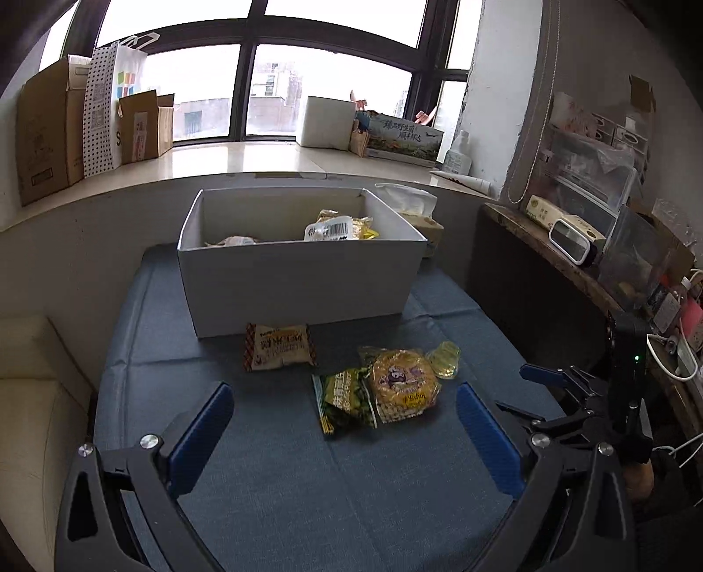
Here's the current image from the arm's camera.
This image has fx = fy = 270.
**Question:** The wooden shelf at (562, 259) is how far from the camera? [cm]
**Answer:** Roughly 46.8 centimeters.

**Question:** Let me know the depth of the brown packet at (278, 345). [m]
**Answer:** 0.285 meters from the camera.

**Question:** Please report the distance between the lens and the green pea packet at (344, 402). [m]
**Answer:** Around 0.238 meters.

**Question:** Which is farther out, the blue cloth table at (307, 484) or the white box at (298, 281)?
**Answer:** Looks like the white box.

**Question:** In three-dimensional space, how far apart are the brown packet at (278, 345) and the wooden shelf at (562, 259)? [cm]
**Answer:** Straight line: 61.7 centimeters.

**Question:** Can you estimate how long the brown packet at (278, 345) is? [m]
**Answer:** I make the brown packet at (278, 345) about 0.075 meters.

